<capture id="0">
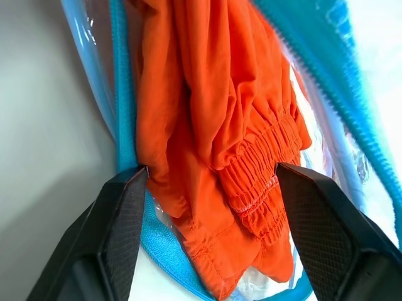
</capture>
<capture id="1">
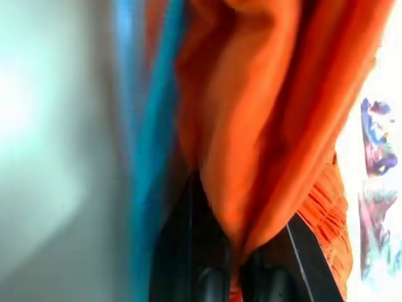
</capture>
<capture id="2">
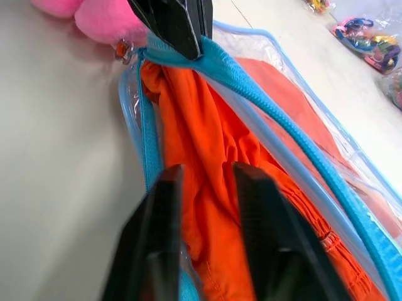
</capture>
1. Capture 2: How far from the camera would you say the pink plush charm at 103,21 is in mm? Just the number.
159
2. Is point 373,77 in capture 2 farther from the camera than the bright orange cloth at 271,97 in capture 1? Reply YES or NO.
YES
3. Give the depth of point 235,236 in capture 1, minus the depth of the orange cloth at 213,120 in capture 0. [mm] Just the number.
-27
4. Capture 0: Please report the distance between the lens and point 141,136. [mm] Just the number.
88
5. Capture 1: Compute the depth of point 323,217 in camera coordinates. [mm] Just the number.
103
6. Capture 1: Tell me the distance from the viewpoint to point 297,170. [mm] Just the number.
60
